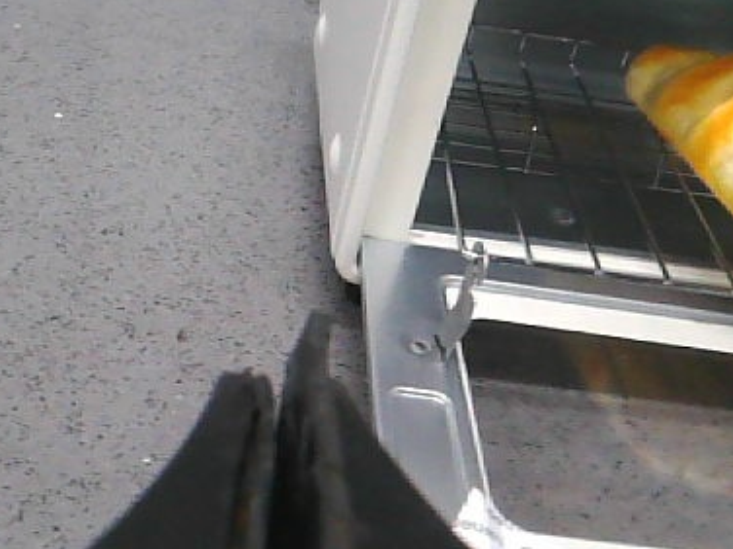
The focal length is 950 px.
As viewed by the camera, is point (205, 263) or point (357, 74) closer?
point (357, 74)

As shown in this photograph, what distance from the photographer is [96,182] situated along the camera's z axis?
0.424m

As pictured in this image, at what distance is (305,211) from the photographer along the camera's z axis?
440mm

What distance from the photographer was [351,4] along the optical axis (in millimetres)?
397

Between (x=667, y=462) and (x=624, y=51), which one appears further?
(x=624, y=51)

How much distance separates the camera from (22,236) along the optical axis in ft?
1.253

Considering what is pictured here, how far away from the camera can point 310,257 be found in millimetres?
412

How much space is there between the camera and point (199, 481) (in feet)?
0.296

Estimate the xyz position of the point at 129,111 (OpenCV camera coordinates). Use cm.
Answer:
(-12.2, -8.4, 48.0)

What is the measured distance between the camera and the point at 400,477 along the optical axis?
0.093m

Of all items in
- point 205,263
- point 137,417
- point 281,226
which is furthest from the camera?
point 281,226

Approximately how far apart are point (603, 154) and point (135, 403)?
26.0cm

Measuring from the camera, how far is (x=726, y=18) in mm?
553

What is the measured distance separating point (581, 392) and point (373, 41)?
0.155 m

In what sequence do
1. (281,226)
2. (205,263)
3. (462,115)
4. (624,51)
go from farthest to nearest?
(624,51) → (462,115) → (281,226) → (205,263)

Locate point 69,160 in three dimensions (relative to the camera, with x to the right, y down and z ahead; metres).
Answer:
(-0.138, -0.053, 0.434)

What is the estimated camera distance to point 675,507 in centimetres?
34.0

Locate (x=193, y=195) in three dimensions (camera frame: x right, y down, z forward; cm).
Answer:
(-7.9, -3.6, 43.2)

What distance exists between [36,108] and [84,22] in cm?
11.1

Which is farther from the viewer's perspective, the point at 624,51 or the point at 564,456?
the point at 624,51

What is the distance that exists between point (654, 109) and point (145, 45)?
0.298 meters

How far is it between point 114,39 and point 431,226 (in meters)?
0.268

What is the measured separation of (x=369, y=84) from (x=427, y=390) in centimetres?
10.8
